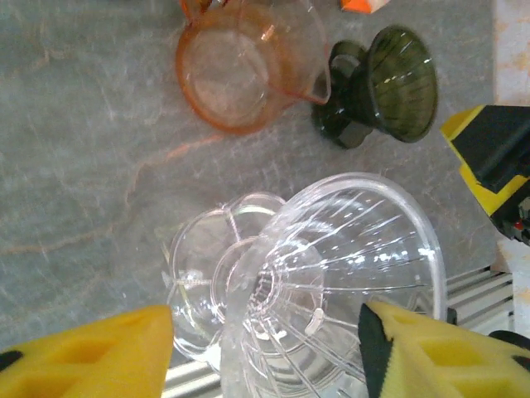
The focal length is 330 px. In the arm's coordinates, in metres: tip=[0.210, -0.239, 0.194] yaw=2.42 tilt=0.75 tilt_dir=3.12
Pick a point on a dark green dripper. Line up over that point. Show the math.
Dark green dripper: pixel (383, 86)
Going straight down, the gripper lands at: (126, 247)
Error right in the picture ≈ 0.248 m
Error up in the picture ≈ 0.152 m
Picture right, in the arm's axes = (cos(yaw), sin(yaw)) = (cos(2.42), sin(2.42)) = (-0.751, 0.661)
Picture up, in the arm's axes = (-sin(yaw), cos(yaw)) = (-0.661, -0.751)
Move = error right × picture right + error up × picture up = 0.248 × (-0.751, 0.661) + 0.152 × (-0.661, -0.751) = (-0.287, 0.050) m
Goal = tip + move = (0.210, -0.239) + (-0.287, 0.050) = (-0.077, -0.189) m
Distance to move = √((-0.287)² + 0.050²) = 0.291 m
Lined up to begin with (within 0.02 m)? 0.291 ≥ 0.02, so no
